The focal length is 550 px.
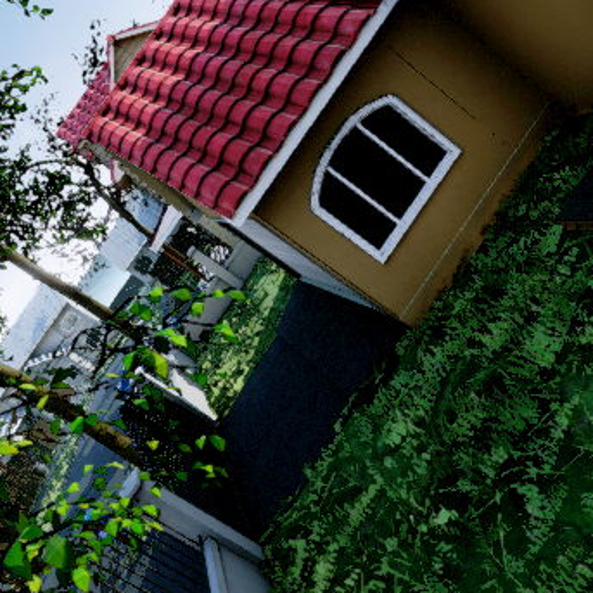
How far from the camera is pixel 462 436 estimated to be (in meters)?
6.63

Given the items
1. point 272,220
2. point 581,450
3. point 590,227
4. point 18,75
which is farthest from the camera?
point 18,75

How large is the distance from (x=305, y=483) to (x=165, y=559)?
503 centimetres

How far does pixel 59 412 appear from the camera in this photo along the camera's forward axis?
52.4 feet

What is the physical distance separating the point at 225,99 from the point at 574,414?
579cm

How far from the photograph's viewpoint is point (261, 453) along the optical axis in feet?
35.2

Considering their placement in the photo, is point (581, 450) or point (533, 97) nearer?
point (581, 450)

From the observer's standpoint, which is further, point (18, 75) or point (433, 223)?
point (18, 75)

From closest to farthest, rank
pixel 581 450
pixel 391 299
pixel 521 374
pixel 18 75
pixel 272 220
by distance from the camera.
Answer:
pixel 581 450 < pixel 521 374 < pixel 272 220 < pixel 391 299 < pixel 18 75

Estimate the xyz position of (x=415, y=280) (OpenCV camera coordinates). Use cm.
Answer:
(170, -25, 837)

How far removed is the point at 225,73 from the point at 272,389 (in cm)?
670

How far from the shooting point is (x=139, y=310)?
9.40 ft

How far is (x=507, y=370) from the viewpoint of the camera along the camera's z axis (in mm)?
6258

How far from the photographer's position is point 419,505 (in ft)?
21.5

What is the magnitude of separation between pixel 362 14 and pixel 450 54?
1.65 metres

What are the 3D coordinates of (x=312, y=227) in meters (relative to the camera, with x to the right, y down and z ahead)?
(0.18, -0.99, 7.85)

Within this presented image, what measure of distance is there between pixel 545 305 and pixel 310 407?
4.80 m

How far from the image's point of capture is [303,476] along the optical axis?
893 centimetres

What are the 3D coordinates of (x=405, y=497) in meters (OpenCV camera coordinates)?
(1.18, 2.24, 6.52)

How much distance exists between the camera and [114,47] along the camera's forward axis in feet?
69.5

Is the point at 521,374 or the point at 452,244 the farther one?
the point at 452,244

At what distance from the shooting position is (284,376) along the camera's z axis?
39.2 feet

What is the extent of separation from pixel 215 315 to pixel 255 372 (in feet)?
23.2
